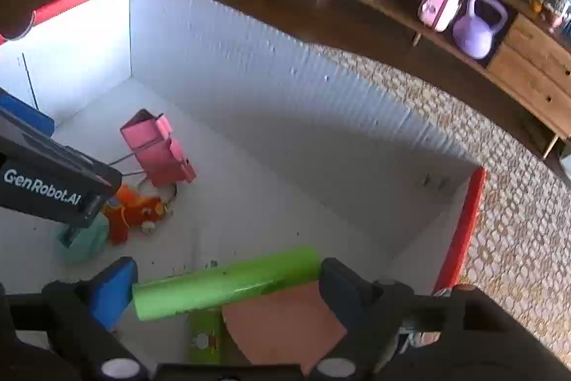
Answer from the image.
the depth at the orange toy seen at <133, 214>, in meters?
0.229 meters
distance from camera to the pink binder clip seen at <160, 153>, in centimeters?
22.9 centimeters
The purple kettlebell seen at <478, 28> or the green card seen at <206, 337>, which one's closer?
The green card
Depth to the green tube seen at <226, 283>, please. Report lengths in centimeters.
12.7 centimeters
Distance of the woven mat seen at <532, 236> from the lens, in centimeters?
27.9 centimeters
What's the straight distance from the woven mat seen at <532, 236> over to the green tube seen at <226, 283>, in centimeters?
35.0 centimeters
